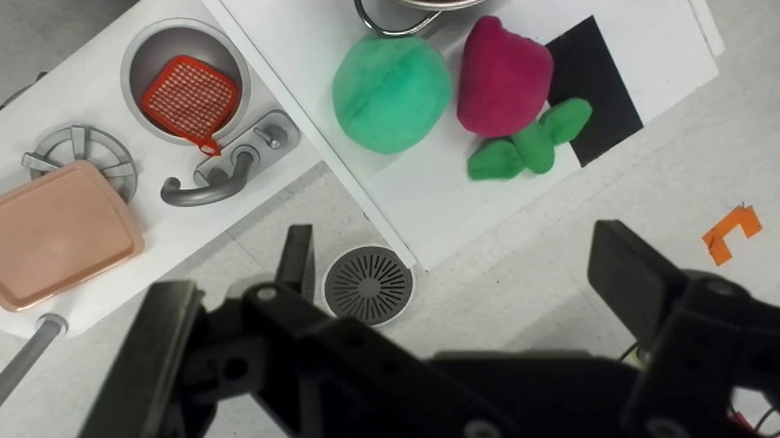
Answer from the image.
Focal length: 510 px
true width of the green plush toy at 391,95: 2.4in.
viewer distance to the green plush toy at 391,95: 10.4in.
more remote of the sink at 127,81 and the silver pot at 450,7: The sink.
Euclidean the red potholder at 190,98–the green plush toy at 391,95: 19.9in.
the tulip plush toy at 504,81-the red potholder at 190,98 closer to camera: The tulip plush toy.
